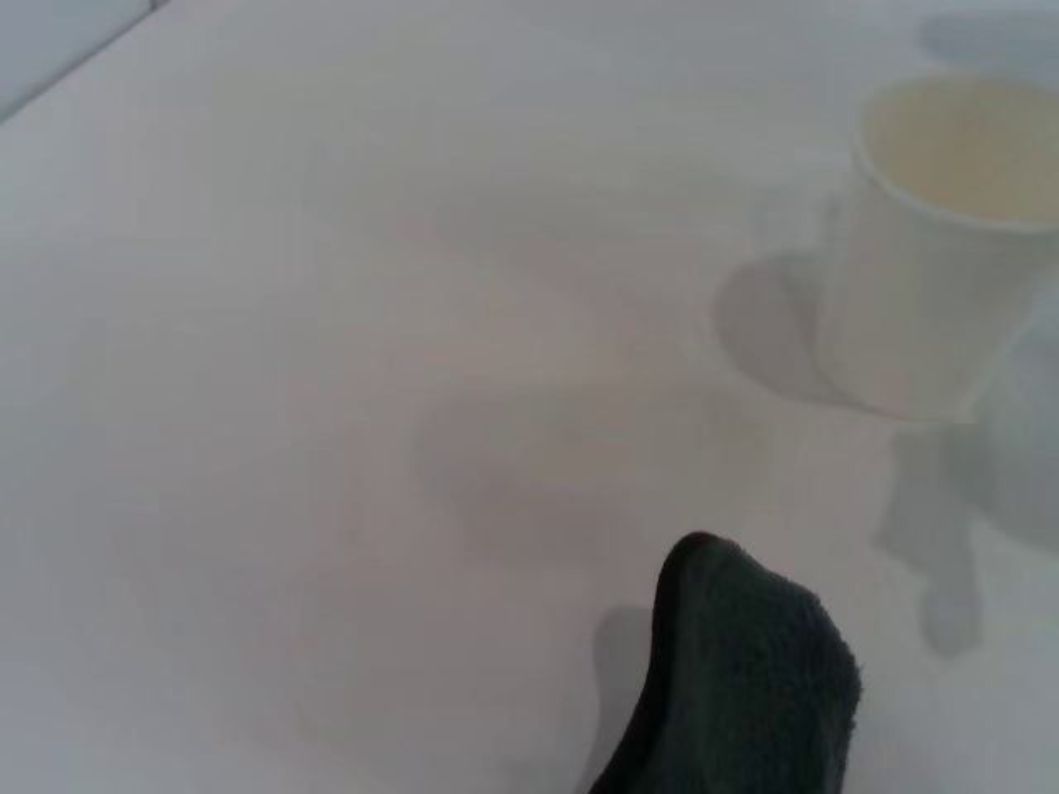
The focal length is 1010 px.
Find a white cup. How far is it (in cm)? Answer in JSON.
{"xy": [947, 240], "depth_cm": 25.0}
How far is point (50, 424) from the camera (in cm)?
30.0
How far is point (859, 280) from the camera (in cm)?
27.9
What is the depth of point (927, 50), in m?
0.456
